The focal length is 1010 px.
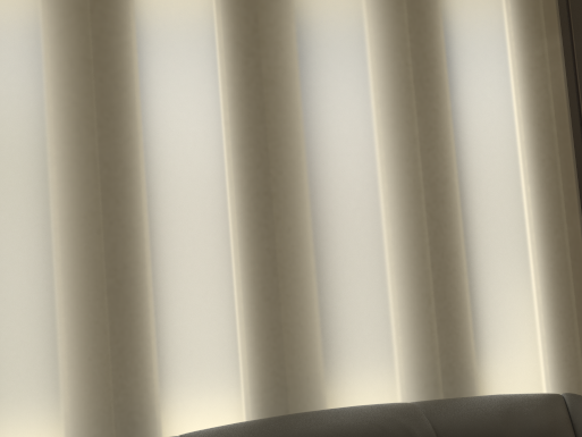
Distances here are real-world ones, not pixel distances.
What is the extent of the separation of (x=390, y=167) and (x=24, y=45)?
1256 millimetres

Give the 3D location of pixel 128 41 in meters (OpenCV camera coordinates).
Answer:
(-0.51, -0.55, 3.11)

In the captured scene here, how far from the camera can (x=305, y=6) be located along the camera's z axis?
3323mm

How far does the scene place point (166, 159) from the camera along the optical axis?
313 cm

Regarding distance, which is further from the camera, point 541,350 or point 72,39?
point 541,350

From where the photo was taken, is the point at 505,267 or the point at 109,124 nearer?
the point at 109,124

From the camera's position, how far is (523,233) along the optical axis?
11.7 ft

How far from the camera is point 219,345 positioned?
3.15 meters

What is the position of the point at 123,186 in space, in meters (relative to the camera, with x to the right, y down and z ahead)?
(-0.51, -0.10, 3.07)

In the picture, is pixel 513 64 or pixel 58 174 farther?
pixel 513 64

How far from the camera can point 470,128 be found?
3514mm

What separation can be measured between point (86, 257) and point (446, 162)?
1.27m

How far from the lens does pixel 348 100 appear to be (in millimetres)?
3358

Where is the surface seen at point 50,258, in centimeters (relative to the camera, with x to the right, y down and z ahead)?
(-71, 12, 299)

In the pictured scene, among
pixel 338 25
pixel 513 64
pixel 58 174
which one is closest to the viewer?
pixel 58 174

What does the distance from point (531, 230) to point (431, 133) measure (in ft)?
1.67

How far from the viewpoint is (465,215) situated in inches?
137

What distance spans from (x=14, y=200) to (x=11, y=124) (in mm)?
226

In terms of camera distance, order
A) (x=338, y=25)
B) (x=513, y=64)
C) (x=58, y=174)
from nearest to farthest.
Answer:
(x=58, y=174), (x=338, y=25), (x=513, y=64)

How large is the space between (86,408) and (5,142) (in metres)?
0.82

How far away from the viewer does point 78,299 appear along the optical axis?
3010 mm

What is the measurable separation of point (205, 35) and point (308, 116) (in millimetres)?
426

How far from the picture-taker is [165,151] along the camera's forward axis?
313 centimetres
